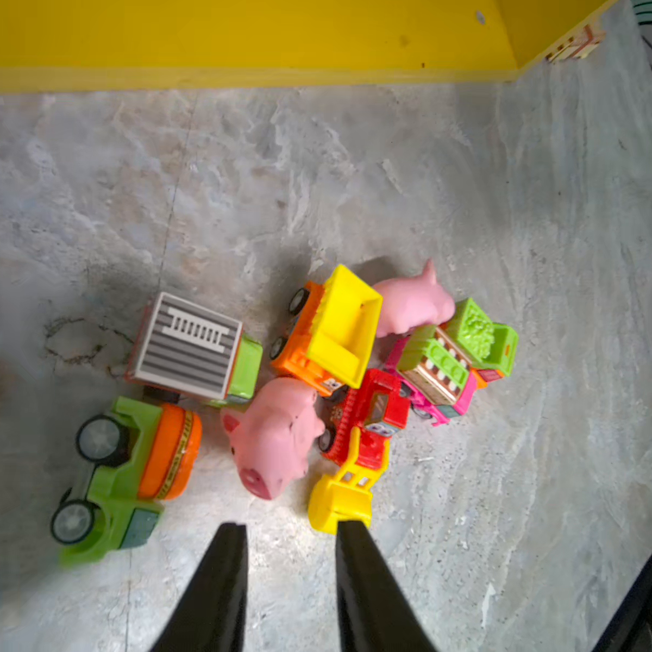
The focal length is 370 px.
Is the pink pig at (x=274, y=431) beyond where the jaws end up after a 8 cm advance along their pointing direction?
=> no
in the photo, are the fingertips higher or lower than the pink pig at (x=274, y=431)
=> lower
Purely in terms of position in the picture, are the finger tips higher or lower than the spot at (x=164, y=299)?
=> lower
